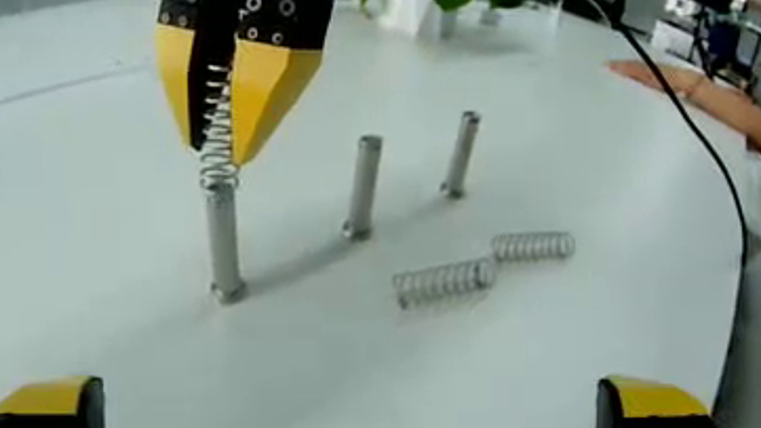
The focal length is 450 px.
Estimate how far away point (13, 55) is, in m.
0.511
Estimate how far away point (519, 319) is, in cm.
20.8
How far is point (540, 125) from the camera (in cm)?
43.6
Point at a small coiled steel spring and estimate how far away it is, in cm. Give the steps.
Location: (218, 152)
Edges: (220, 66), (220, 186)
Apparent span = 186 - 66 = 120 px
Real span: about 4.5 cm
Distance = focal length * real span / apparent span = 450 * 4.5 / 120 = 16.9 cm
